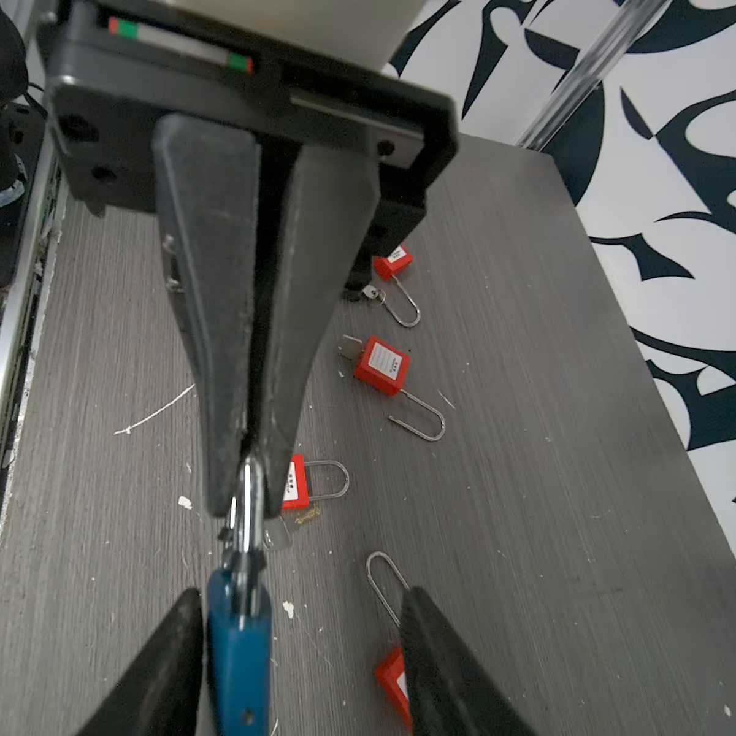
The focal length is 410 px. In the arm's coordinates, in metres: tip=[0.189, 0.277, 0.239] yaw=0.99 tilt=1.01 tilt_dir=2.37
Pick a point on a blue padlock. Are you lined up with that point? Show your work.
Blue padlock: at (239, 651)
Spot straight below the gripper: (205, 616)
Gap right in the image ≈ -0.015 m (measured in the arm's xy plane; from this camera angle, the point appears right of the landing spot)
Gap up in the image ≈ -0.008 m
Image right, in the arm's axes = (cos(yaw), sin(yaw)) = (cos(0.99), sin(0.99)) = (0.549, 0.836)
Image up, in the arm's axes = (-sin(yaw), cos(yaw)) = (-0.836, 0.549)
Move = gap right × image right + gap up × image up = -0.015 × (0.549, 0.836) + (-0.008) × (-0.836, 0.549) = (-0.002, -0.017) m
Target = tip + move = (0.189, 0.277) + (-0.002, -0.017) = (0.187, 0.260) m
Length of the move = √((-0.002)² + (-0.017)²) = 0.017 m
Lined up (within 0.02 m)? 0.017 < 0.02, so yes
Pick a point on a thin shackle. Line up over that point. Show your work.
Thin shackle: at (383, 584)
Spot straight below the gripper: (205, 616)
Gap right in the image ≈ 0.138 m
Gap up in the image ≈ 0.020 m
Image right, in the arm's axes = (cos(yaw), sin(yaw)) = (cos(0.99), sin(0.99)) = (0.549, 0.836)
Image up, in the arm's axes = (-sin(yaw), cos(yaw)) = (-0.836, 0.549)
Move = gap right × image right + gap up × image up = 0.138 × (0.549, 0.836) + 0.020 × (-0.836, 0.549) = (0.059, 0.126) m
Target = tip + move = (0.189, 0.277) + (0.059, 0.126) = (0.248, 0.403) m
Length of the move = √(0.059² + 0.126²) = 0.139 m
Lined up to begin with (within 0.02 m)? 0.139 ≥ 0.02, so no
